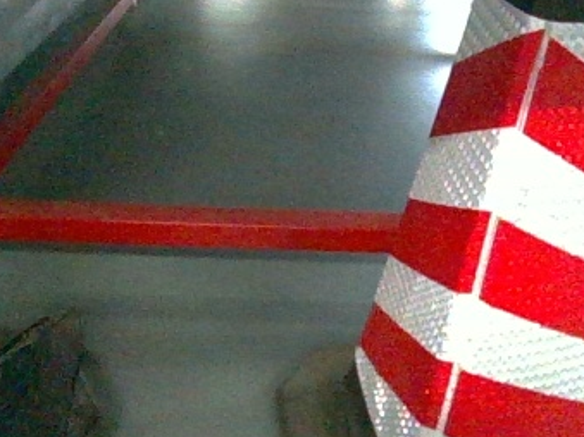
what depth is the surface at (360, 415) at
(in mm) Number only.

746

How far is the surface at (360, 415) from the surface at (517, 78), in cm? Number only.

43.2

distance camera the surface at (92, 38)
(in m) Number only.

1.453

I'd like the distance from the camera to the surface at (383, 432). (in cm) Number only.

64.6

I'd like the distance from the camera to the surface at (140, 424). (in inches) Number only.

30.8

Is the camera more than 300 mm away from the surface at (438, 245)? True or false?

True

